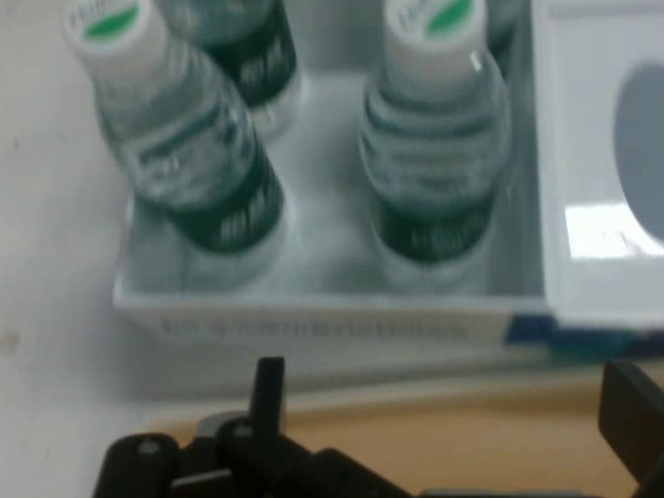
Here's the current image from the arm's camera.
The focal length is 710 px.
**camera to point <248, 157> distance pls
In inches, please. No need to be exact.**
12

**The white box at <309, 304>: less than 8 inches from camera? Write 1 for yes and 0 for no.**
0

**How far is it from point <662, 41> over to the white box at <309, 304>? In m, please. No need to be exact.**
0.20

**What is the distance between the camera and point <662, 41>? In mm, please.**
330

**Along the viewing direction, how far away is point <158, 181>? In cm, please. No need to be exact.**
29

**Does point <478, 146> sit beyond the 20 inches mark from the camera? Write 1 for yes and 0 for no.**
0

